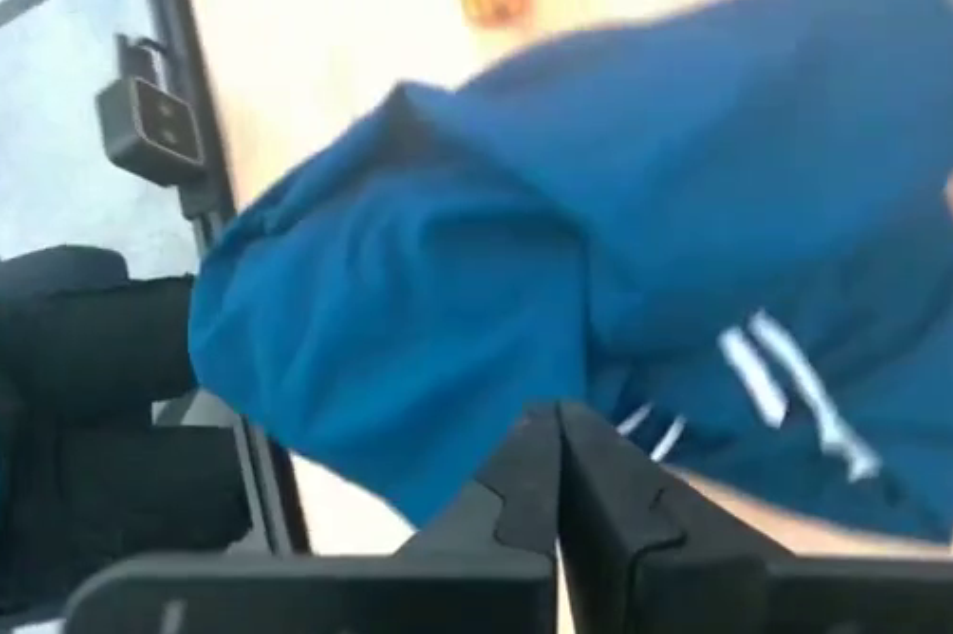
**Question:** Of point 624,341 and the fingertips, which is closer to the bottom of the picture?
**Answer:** the fingertips

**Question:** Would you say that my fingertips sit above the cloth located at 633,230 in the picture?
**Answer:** nope

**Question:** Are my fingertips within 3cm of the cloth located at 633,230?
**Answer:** nope

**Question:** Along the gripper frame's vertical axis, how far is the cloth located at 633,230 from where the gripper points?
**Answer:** 2.2cm up

